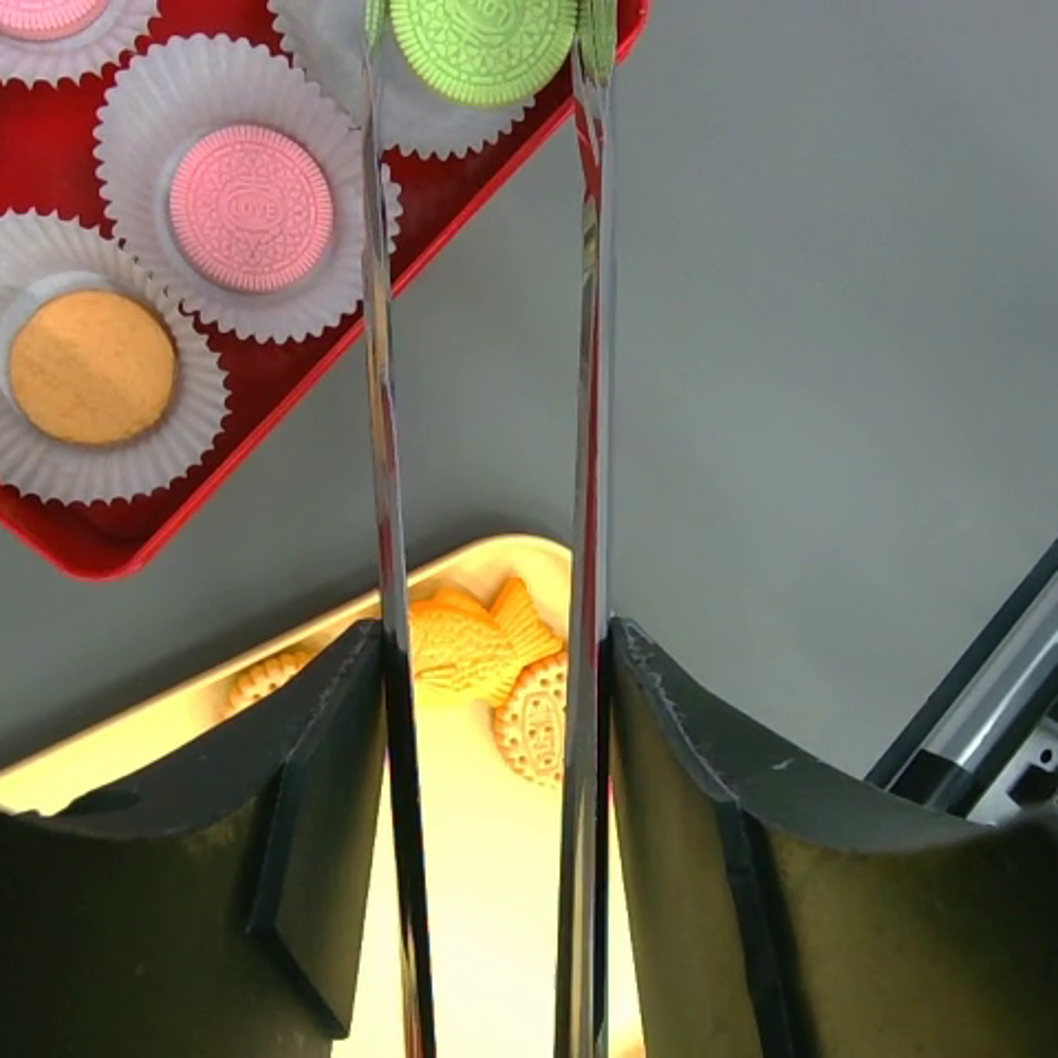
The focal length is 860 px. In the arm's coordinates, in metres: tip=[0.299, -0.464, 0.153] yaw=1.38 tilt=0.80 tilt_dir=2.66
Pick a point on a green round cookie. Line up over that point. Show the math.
Green round cookie: pixel (486, 54)
Where the gripper would land: (384, 543)
Offset right in the picture ≈ 0.014 m
Offset up in the picture ≈ 0.119 m
Picture right, in the arm's axes = (cos(yaw), sin(yaw)) = (cos(1.38), sin(1.38)) = (0.190, 0.982)
Picture up, in the arm's axes = (-sin(yaw), cos(yaw)) = (-0.982, 0.190)
Move = offset right × picture right + offset up × picture up = 0.014 × (0.190, 0.982) + 0.119 × (-0.982, 0.190) = (-0.114, 0.036) m
Target = tip + move = (0.299, -0.464) + (-0.114, 0.036) = (0.185, -0.428) m
Distance to move = √((-0.114)² + 0.036²) = 0.120 m
Lined up before moving (within 0.02 m)? 0.120 ≥ 0.02, so no
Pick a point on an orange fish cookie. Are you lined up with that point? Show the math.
Orange fish cookie: pixel (470, 649)
Where the gripper would land: (384, 543)
Offset right in the picture ≈ 0.025 m
Offset up in the picture ≈ -0.033 m
Picture right, in the arm's axes = (cos(yaw), sin(yaw)) = (cos(1.38), sin(1.38)) = (0.190, 0.982)
Picture up, in the arm's axes = (-sin(yaw), cos(yaw)) = (-0.982, 0.190)
Move = offset right × picture right + offset up × picture up = 0.025 × (0.190, 0.982) + (-0.033) × (-0.982, 0.190) = (0.037, 0.018) m
Target = tip + move = (0.299, -0.464) + (0.037, 0.018) = (0.336, -0.446) m
Distance to move = √(0.037² + 0.018²) = 0.041 m
Lined up (within 0.02 m)? 0.041 ≥ 0.02, so no
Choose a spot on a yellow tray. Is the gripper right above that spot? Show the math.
Yellow tray: pixel (490, 825)
Where the gripper would land: (384, 543)
Offset right in the picture ≈ 0.037 m
Offset up in the picture ≈ -0.103 m
Picture right, in the arm's axes = (cos(yaw), sin(yaw)) = (cos(1.38), sin(1.38)) = (0.190, 0.982)
Picture up, in the arm's axes = (-sin(yaw), cos(yaw)) = (-0.982, 0.190)
Move = offset right × picture right + offset up × picture up = 0.037 × (0.190, 0.982) + (-0.103) × (-0.982, 0.190) = (0.108, 0.017) m
Target = tip + move = (0.299, -0.464) + (0.108, 0.017) = (0.407, -0.447) m
Distance to move = √(0.108² + 0.017²) = 0.109 m
Lined up (within 0.02 m)? 0.109 ≥ 0.02, so no
